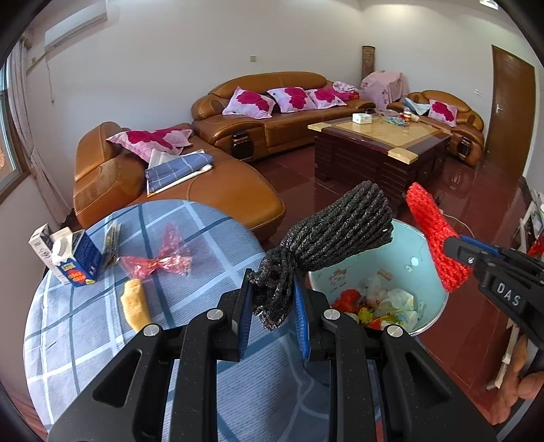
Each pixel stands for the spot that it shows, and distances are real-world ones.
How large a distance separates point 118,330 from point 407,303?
46.4cm

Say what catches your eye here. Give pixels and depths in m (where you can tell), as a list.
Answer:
- black foam net [333, 234]
- blue checked cloth [85, 326]
- wooden coffee table [377, 149]: 1.021 m
- pink wrapper [159, 261]: 0.272 m
- pale green trash bin [422, 245]: 0.293 m
- dark packet [111, 241]: 0.327 m

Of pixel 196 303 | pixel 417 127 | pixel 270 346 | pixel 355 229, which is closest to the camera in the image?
pixel 355 229

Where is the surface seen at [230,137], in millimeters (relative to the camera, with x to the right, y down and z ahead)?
(-360, -725, 1649)

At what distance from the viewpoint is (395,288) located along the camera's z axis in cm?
36.6

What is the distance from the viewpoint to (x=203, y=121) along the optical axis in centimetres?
192.2

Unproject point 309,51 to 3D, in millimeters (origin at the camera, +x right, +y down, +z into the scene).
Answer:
(583, -2710, 2451)

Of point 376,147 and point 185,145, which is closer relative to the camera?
point 376,147

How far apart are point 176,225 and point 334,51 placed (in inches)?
157.87

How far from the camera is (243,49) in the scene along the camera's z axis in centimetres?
200.3

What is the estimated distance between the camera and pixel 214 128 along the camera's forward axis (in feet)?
5.369

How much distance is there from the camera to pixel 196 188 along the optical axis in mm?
913

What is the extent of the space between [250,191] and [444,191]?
1.625 metres

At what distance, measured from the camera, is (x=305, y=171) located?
1765 millimetres

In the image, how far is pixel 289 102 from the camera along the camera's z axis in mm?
2058

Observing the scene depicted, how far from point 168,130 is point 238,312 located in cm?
197.9

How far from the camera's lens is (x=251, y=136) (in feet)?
5.719

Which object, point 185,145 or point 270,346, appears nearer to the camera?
point 270,346
